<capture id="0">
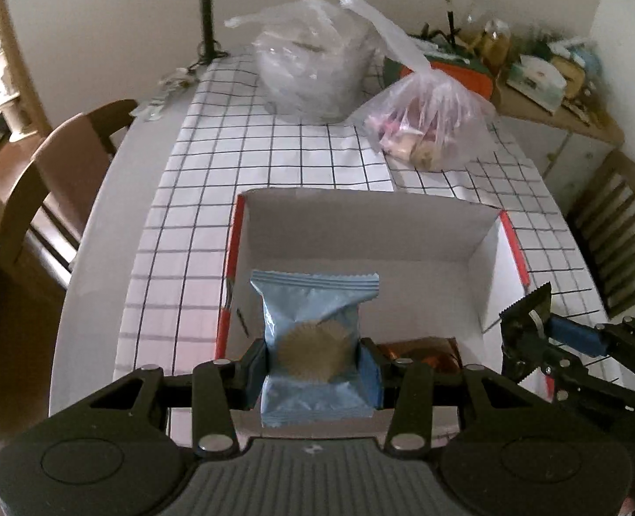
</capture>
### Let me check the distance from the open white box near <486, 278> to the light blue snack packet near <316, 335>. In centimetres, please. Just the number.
28.5

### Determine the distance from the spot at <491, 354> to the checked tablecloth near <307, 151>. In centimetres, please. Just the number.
38.7

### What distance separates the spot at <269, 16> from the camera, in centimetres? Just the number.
43.2

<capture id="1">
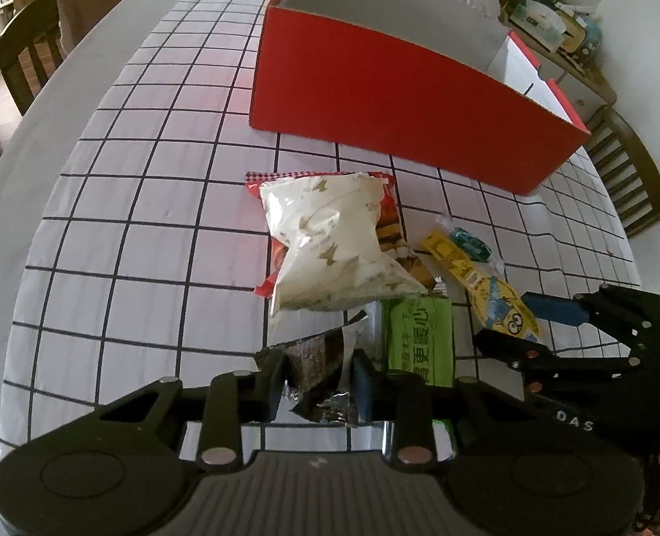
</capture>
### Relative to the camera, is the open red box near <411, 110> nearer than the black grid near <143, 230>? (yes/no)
no

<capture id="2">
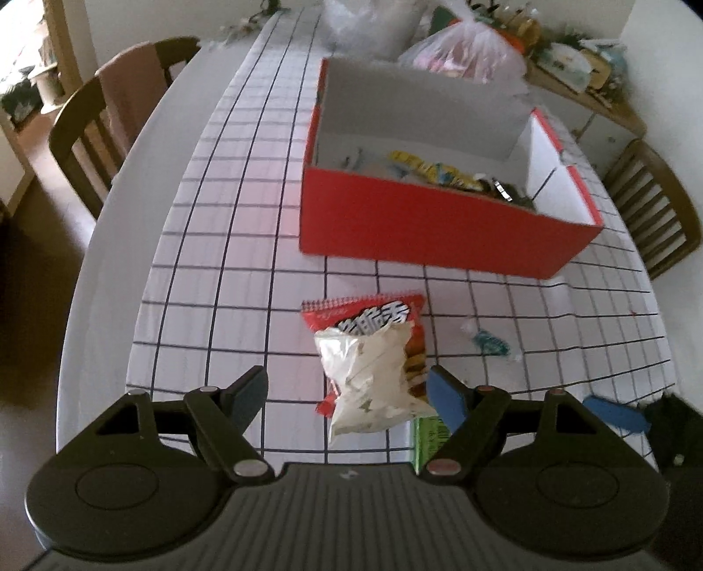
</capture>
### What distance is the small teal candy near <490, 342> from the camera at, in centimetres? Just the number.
27.1

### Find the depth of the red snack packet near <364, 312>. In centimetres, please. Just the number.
24.9

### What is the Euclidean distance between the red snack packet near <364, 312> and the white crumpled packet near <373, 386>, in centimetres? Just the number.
8.4

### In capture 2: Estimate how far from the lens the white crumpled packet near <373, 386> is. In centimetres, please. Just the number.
17.3

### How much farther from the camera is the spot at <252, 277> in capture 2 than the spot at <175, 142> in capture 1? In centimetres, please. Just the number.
6.1

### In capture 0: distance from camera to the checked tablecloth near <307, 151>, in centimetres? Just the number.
49.6

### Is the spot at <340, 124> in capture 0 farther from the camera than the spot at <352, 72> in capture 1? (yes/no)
yes

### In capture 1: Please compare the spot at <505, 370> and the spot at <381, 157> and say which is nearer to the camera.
spot at <505, 370>

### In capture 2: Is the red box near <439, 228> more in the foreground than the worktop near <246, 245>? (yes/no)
yes

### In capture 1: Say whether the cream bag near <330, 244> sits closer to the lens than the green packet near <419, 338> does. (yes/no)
yes

